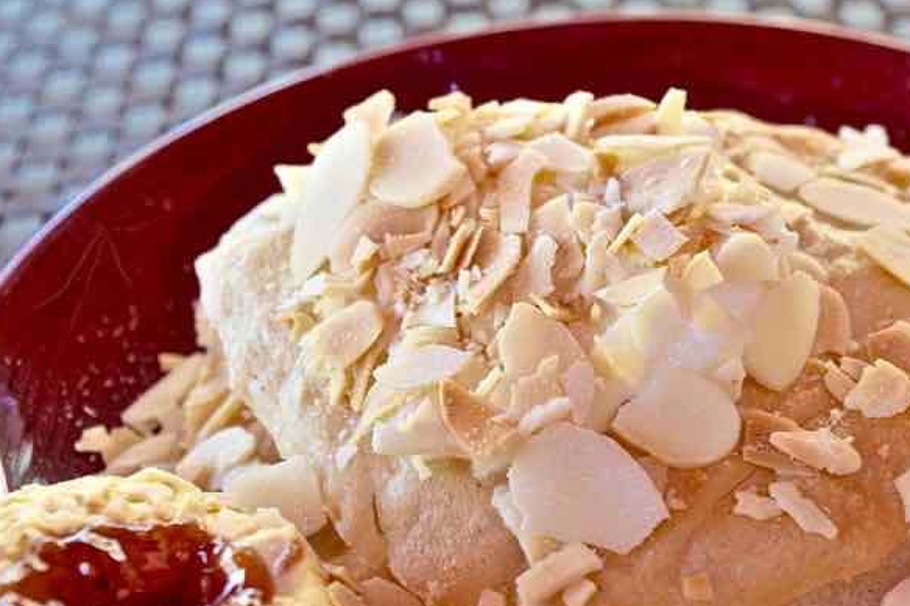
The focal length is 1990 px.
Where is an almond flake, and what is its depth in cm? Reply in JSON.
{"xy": [581, 489], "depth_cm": 21.4}
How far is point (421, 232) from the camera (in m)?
0.23
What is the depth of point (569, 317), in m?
0.22
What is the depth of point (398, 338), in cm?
22.9
